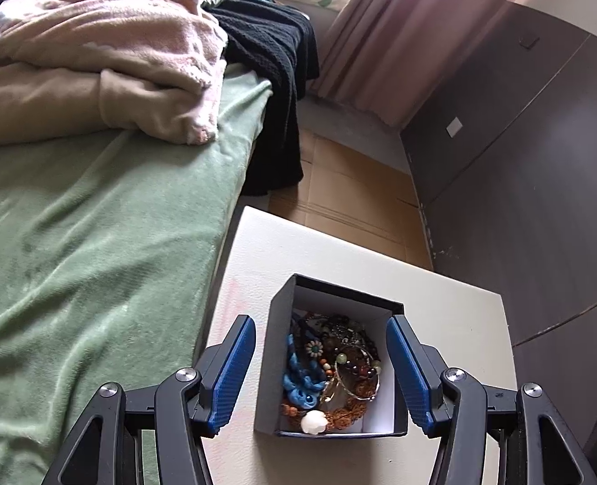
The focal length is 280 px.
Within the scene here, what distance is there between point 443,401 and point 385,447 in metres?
0.200

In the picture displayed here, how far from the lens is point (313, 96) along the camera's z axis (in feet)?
4.607

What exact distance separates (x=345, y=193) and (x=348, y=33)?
82.7cm

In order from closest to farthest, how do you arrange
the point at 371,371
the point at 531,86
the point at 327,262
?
1. the point at 371,371
2. the point at 327,262
3. the point at 531,86

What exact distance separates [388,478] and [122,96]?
1.547ft

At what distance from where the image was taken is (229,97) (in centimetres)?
40.0

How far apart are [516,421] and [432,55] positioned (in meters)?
1.577

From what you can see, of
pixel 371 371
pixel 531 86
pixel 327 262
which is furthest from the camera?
pixel 531 86

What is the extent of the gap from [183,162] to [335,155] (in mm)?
992

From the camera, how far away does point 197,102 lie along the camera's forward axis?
31.7 centimetres

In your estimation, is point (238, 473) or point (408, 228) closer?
point (238, 473)

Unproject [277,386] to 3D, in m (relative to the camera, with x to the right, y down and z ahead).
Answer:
(-0.014, 0.088, 0.156)

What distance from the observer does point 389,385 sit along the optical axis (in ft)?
0.654

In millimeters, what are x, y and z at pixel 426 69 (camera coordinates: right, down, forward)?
(654, -921, 1160)

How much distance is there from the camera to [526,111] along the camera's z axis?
691 millimetres

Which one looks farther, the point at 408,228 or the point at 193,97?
the point at 408,228

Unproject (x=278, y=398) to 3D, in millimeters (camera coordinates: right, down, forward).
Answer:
(-13, 93, 148)

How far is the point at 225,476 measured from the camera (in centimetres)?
14.7

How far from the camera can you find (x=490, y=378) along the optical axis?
28.5 centimetres

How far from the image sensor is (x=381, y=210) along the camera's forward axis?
1.106 m

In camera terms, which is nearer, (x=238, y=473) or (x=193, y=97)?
(x=238, y=473)

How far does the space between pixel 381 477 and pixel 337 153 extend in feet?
3.980

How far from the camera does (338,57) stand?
3.851ft
